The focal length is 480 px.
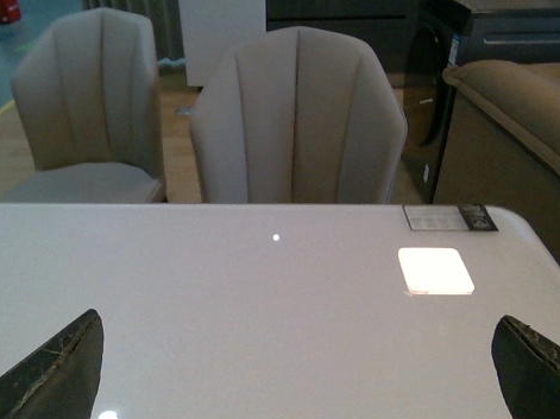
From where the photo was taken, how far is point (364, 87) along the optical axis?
1.019 metres

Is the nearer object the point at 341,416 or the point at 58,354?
the point at 58,354

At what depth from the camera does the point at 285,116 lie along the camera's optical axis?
105.8cm

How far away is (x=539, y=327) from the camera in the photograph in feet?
1.942

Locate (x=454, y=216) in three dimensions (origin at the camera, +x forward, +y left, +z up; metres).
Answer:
(0.813, -0.295, -0.012)

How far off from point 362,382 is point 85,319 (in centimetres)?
47.2

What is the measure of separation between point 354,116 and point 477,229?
0.383 metres

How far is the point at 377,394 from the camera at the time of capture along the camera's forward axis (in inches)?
19.76

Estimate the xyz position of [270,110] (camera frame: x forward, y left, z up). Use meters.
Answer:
(1.046, 0.022, 0.216)

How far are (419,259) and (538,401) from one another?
643mm

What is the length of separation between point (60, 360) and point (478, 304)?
0.632 meters

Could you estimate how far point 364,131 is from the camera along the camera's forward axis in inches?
40.53

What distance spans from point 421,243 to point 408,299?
138 mm

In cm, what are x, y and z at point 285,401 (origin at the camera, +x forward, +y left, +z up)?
(49.0, -0.6, -20.2)

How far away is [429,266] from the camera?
0.695 m

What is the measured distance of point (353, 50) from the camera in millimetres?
1025

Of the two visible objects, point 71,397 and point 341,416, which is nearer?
point 71,397

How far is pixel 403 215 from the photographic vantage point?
826mm

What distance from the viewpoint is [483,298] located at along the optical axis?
637 mm

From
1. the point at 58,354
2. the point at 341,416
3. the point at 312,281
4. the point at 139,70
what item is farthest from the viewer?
the point at 139,70

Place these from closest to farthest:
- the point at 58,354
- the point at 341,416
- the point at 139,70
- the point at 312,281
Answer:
the point at 58,354 → the point at 341,416 → the point at 312,281 → the point at 139,70

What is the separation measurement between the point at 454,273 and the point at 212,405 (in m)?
0.392

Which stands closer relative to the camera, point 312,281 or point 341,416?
point 341,416
